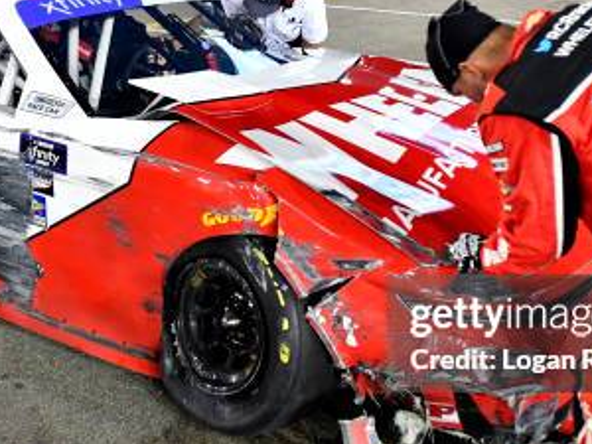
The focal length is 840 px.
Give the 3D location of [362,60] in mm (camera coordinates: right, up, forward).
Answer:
(315, 773, 4011)

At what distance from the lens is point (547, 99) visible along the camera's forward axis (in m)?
1.81

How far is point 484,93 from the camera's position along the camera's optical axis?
6.55 ft

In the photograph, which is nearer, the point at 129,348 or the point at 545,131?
the point at 545,131

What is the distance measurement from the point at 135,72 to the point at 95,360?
1.16 meters

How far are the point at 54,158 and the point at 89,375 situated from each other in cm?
85

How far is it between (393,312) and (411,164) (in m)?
0.74

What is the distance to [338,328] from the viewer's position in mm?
2348

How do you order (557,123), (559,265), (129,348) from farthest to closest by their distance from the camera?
1. (129,348)
2. (559,265)
3. (557,123)

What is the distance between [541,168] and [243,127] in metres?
1.25

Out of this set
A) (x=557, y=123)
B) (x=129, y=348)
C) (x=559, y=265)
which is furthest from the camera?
(x=129, y=348)

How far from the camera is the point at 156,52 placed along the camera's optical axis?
11.6ft

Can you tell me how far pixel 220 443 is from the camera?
2831 mm

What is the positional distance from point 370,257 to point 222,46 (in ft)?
5.96

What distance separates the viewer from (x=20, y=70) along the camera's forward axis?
3.21 metres

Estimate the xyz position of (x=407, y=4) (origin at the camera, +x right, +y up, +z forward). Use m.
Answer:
(1.71, 3.33, 12.87)

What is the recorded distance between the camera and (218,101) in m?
3.06

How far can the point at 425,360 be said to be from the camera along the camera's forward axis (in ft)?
7.36

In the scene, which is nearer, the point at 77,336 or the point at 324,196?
the point at 324,196

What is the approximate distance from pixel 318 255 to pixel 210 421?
769mm

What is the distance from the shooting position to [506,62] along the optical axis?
6.47 feet

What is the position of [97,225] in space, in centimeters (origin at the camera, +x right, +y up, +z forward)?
(-69, -1, 290)

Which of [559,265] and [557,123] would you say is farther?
[559,265]
